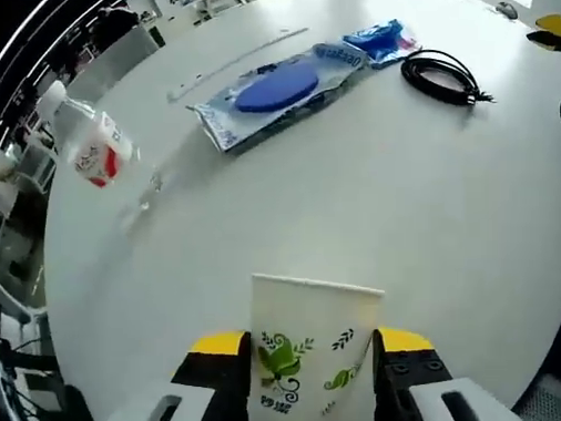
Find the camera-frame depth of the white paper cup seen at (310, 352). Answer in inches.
3.3 in.
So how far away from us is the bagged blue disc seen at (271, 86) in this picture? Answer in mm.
257 mm.
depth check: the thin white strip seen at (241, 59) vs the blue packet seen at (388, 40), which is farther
The thin white strip.
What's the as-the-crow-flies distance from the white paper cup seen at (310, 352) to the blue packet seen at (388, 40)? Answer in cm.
40.2 cm.
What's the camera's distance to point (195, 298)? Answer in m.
0.174 m.
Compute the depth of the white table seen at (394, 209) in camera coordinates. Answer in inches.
6.4 in.
